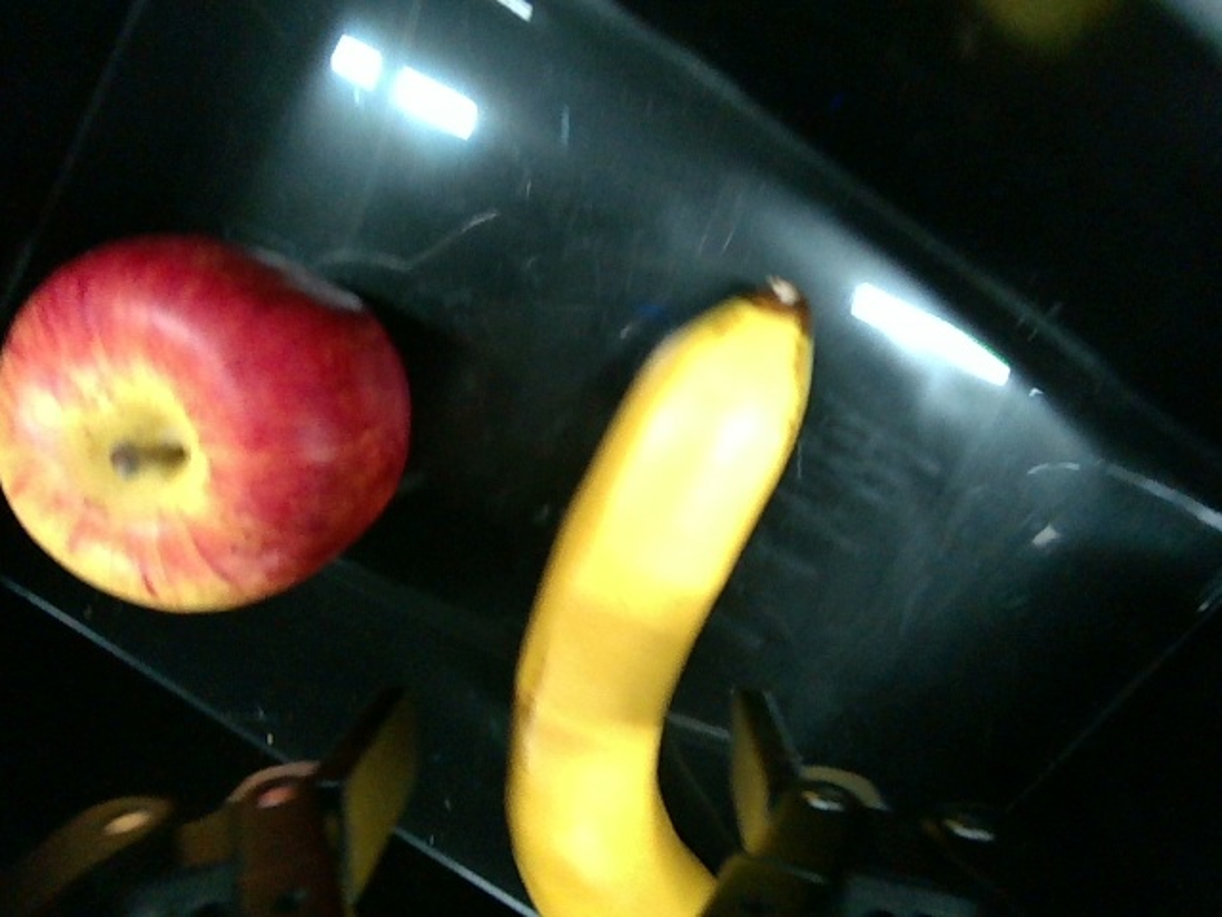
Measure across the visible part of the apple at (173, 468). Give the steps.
Physical size ≈ 6.6 cm
Edge pixels: (111, 595), (272, 267)
Size in pixels = √((272 − 111)² + (595 − 267)²) = 365 px
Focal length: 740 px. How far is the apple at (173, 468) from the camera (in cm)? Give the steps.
Depth = focal length × physical size / size in pixels = 740 × 6.6 / 365 = 13.4 cm
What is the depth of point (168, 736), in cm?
20.8
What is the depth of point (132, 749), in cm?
20.1
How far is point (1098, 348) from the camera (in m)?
0.172
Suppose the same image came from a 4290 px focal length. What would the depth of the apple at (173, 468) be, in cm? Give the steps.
Depth = focal length × physical size / size in pixels = 4290 × 6.6 / 365 = 77.6 cm
